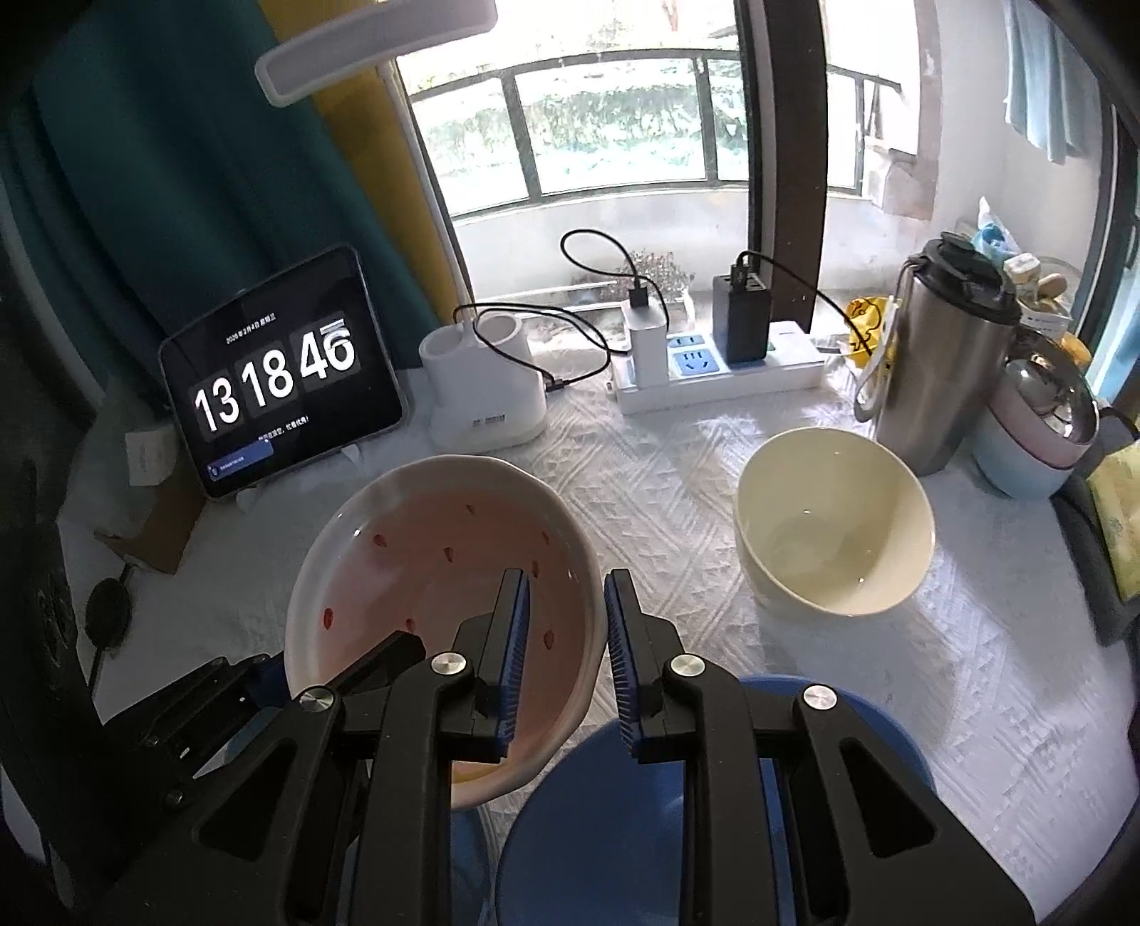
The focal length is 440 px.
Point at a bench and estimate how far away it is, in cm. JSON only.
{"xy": [713, 499], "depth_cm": 28.9}
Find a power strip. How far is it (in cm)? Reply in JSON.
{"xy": [720, 364], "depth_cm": 34.2}
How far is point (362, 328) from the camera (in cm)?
34.4
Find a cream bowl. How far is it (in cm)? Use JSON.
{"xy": [834, 528], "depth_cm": 24.4}
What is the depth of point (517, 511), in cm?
15.5
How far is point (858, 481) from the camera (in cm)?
22.6
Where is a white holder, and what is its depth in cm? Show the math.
Pixel: (485, 385)
Endpoints: (433, 390), (542, 377)
Apparent size = √((542 - 433)² + (390 - 377)²) = 110 px
Real size ≈ 9.5 cm
Distance = focal length · real size / apparent size = 440 · 9.5 / 110 = 38.0 cm
